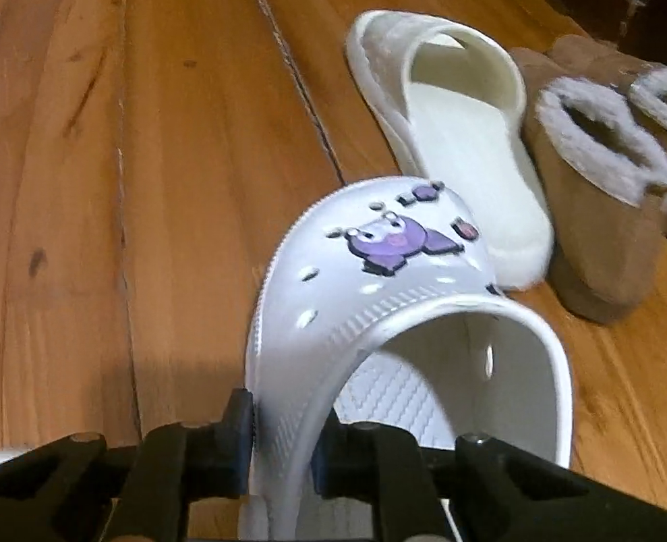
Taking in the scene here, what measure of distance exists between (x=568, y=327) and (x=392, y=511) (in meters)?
0.24

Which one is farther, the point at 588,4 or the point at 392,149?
the point at 588,4

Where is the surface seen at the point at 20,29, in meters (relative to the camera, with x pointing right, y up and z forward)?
(-0.294, 0.239, 0.373)

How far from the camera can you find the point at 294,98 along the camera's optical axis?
1.145ft

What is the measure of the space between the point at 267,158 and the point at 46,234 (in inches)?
5.62

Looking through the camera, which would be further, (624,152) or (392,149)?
(392,149)

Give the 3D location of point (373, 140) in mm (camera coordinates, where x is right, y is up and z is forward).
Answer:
(29, 89, 334)

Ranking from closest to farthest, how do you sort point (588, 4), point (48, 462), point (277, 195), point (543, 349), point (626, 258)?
point (48, 462) < point (543, 349) < point (626, 258) < point (277, 195) < point (588, 4)

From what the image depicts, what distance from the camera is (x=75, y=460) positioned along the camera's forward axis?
0.246ft

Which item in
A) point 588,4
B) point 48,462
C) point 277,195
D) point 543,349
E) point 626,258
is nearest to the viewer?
point 48,462

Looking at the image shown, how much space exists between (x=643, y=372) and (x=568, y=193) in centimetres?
12.1

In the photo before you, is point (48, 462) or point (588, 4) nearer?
point (48, 462)

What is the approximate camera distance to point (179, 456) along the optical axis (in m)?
0.08

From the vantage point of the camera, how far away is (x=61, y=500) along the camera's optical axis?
0.208ft

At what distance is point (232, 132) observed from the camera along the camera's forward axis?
12.53 inches

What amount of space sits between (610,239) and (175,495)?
0.25m

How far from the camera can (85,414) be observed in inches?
7.90

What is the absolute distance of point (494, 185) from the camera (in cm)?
29.0

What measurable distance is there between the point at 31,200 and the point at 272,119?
0.551 ft

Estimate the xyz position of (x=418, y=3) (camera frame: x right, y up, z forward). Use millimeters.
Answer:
(99, 290, 486)

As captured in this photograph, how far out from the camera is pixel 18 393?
19.8cm

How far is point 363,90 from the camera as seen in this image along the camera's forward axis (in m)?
0.35

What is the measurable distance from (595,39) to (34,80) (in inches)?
25.07
